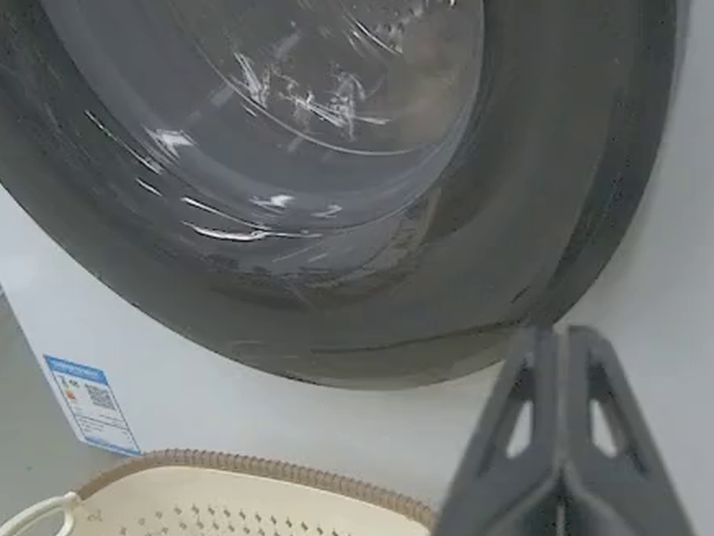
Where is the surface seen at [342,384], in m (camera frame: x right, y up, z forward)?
(-0.008, -0.076, 0.531)

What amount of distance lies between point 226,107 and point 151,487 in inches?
11.25

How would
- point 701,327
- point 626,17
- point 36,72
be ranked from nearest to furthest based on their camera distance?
point 626,17 < point 701,327 < point 36,72

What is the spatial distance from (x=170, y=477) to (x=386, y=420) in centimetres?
16.6

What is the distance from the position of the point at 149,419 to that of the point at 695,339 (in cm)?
50.1

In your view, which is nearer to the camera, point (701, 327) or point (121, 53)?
point (701, 327)

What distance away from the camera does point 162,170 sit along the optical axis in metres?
0.570

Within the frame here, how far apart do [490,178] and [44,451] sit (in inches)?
25.91

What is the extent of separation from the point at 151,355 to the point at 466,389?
0.281 m

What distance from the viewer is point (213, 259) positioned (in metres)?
0.539

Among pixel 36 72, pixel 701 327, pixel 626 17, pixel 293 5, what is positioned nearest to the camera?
pixel 626 17

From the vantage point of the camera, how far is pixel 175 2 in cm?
54.5

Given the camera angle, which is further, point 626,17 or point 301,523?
point 301,523

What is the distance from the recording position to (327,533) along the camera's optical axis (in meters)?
0.604

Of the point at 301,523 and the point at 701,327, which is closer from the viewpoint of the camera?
the point at 701,327

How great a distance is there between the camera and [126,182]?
1.861 ft

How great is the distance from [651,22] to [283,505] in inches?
17.53

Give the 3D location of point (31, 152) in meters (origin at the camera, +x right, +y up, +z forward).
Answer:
(-0.205, 0.073, 0.577)

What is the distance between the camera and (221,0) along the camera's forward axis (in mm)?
529

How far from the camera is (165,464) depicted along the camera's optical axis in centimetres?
62.6

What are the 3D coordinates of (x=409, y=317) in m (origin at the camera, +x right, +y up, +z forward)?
(0.031, -0.029, 0.466)

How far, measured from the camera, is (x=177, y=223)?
0.556m

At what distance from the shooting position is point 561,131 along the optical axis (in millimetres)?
359
